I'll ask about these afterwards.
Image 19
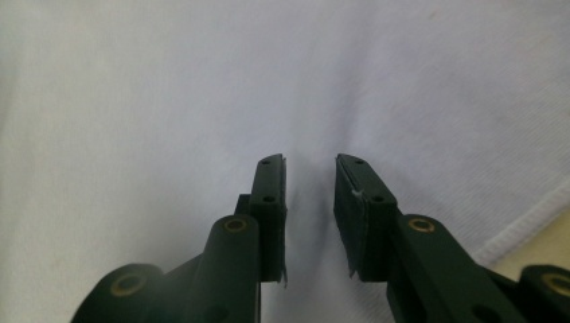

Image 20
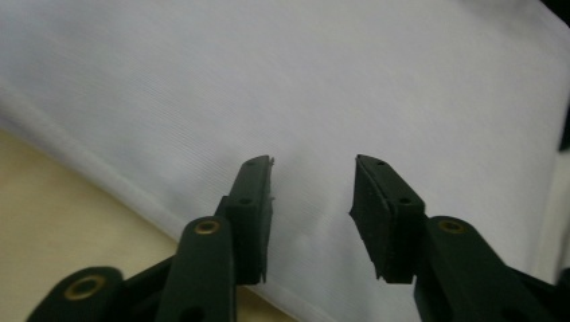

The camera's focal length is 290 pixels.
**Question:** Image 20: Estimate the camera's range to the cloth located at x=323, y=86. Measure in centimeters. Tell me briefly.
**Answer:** Roughly 18.6 centimeters from the viewpoint.

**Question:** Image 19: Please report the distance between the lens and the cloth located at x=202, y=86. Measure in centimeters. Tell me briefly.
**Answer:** I'd say 18.4 centimeters.

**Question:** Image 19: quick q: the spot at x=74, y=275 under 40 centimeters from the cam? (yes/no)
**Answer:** Yes

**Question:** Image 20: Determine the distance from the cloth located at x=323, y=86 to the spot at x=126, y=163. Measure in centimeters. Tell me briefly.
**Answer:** Roughly 12.2 centimeters.

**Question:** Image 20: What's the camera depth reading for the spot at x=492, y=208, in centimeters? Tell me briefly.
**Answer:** 20.8 centimeters from the camera.

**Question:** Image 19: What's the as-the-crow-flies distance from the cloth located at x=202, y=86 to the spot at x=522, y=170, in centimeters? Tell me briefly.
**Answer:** About 16.5 centimeters, straight-line.

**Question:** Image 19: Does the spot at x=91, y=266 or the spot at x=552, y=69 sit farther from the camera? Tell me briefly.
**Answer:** The spot at x=91, y=266 is more distant.

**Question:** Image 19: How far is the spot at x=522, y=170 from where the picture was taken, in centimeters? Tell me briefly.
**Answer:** Roughly 9.9 centimeters from the viewpoint.

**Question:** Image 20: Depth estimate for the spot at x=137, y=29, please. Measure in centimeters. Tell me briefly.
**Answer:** Somewhere near 15.5 centimeters.

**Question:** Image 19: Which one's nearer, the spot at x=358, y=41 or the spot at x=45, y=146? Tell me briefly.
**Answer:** the spot at x=358, y=41

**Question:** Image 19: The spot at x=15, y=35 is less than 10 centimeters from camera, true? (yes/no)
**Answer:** No

